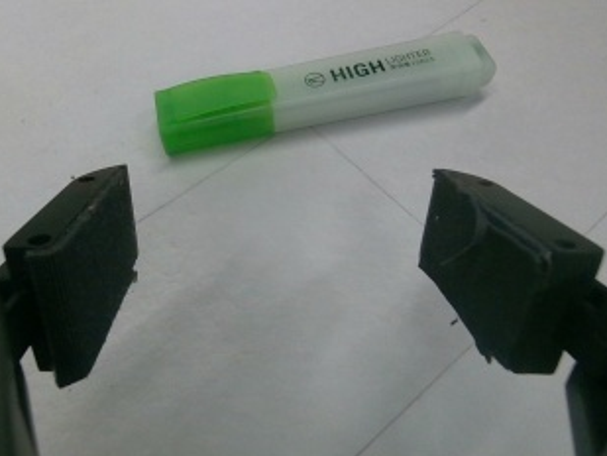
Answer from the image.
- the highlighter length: 119 mm.
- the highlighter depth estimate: 143 mm.
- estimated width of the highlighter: 23 mm.
